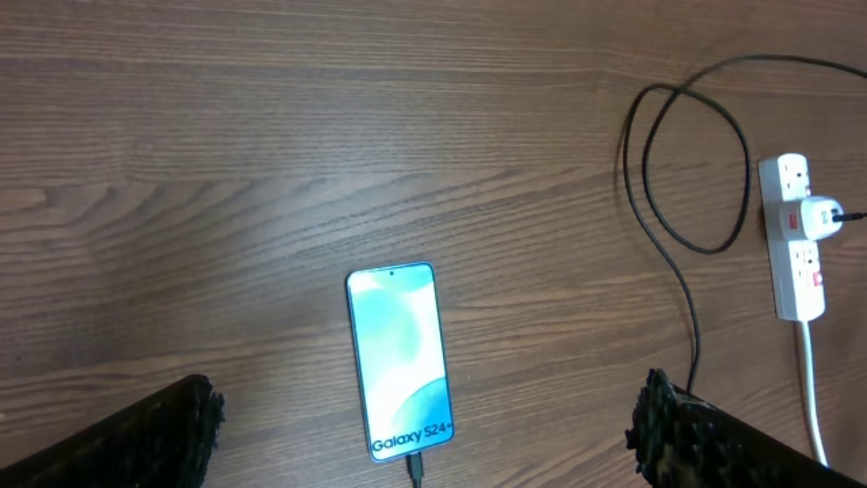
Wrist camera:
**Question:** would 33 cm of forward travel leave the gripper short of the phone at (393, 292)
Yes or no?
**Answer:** no

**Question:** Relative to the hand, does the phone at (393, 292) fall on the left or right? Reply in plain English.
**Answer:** To bring the tool in line with the phone at (393, 292), nudge it left.

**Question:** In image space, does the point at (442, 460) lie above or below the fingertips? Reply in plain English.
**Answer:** In the picture, the point at (442, 460) is below the fingertips.

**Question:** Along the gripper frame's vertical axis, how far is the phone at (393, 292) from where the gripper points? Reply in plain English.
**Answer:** The TCP, moving up or down in the end effector's frame to center on the phone at (393, 292), needs to go 12.6 cm down.

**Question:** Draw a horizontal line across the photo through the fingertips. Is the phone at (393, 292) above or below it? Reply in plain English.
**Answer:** In the photo, the phone at (393, 292) is above the fingertips.

